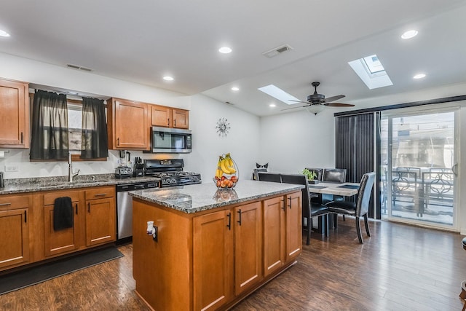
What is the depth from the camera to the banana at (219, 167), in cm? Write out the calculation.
Edge pixels: (222, 155), (218, 178)
Actual size parallel to the image plane ≈ 23.9 cm
Size in pixels = √((222 - 218)² + (178 - 155)²) = 23 px
Focal length ≈ 230 px
Distance from the camera = focal length × actual size / size in pixels = 230 × 23.9 / 23 = 239.0 cm
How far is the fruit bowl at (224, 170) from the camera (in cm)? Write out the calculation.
Edge pixels: (228, 152), (219, 188)
Actual size parallel to the image plane ≈ 39.3 cm
Size in pixels = √((228 - 219)² + (188 - 152)²) = 37 px
Distance from the camera = focal length × actual size / size in pixels = 230 × 39.3 / 37 = 244.3 cm
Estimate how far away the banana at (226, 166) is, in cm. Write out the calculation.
Edge pixels: (221, 160), (230, 174)
Actual size parallel to the image plane ≈ 17.8 cm
Size in pixels = √((230 - 221)² + (174 - 160)²) = 17 px
Distance from the camera = focal length × actual size / size in pixels = 230 × 17.8 / 17 = 240.8 cm
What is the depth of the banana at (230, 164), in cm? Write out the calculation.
Edge pixels: (227, 153), (233, 173)
Actual size parallel to the image plane ≈ 23.2 cm
Size in pixels = √((233 - 227)² + (173 - 153)²) = 21 px
Distance from the camera = focal length × actual size / size in pixels = 230 × 23.2 / 21 = 254.1 cm
